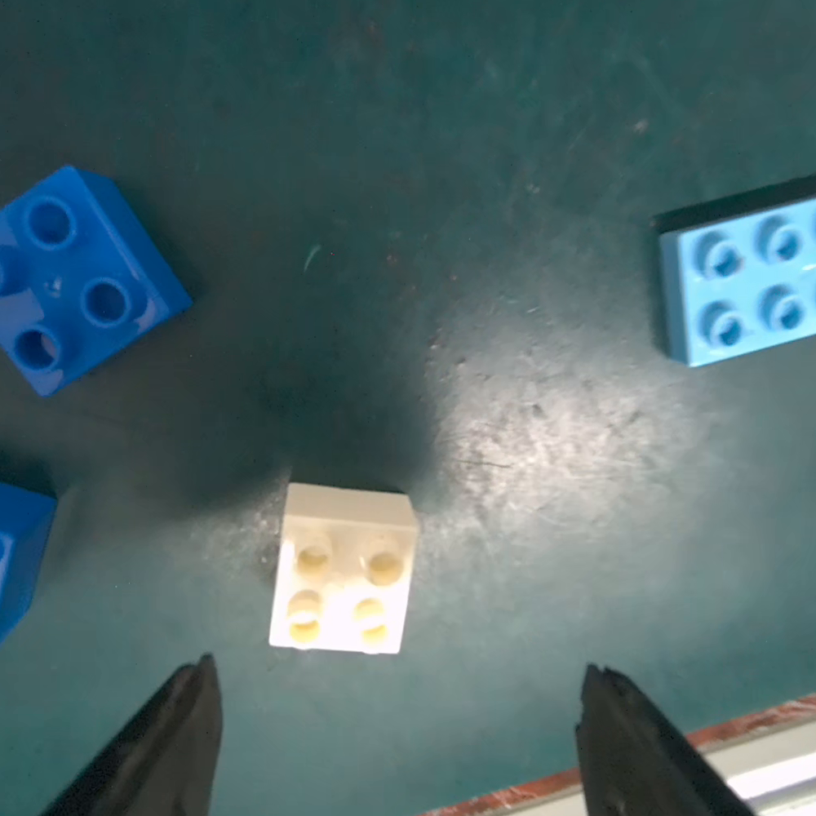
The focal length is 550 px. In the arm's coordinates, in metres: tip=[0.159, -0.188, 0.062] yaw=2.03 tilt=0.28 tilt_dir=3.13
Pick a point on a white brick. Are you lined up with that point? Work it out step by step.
White brick: at (343, 572)
Spot straight below the gripper: (382, 593)
Error right in the image ~ -0.009 m
Error up in the image ~ 0.004 m
Image right, in the arm's axes = (cos(yaw), sin(yaw)) = (cos(2.03), sin(2.03)) = (-0.443, 0.896)
Image up, in the arm's axes = (-sin(yaw), cos(yaw)) = (-0.896, -0.443)
Move = error right * image right + error up * image up = -0.009 * (-0.443, 0.896) + 0.004 * (-0.896, -0.443) = (0.000, -0.010) m
New position = tip + move = (0.159, -0.188) + (0.000, -0.010) = (0.159, -0.198) m
Distance to move = sqrt(0.000**2 + (-0.010)**2) = 0.010 m
Lined up (within 0.02 m)? 0.010 < 0.02, so yes
